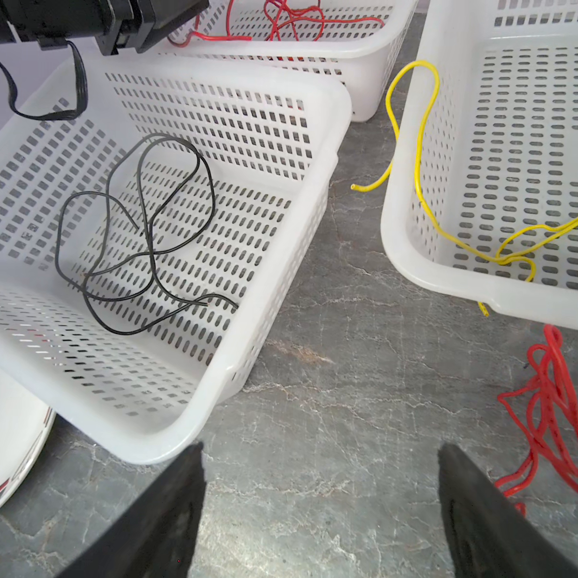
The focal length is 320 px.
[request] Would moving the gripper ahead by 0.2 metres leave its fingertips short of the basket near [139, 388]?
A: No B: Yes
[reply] A
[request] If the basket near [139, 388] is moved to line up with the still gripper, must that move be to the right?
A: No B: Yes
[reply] B
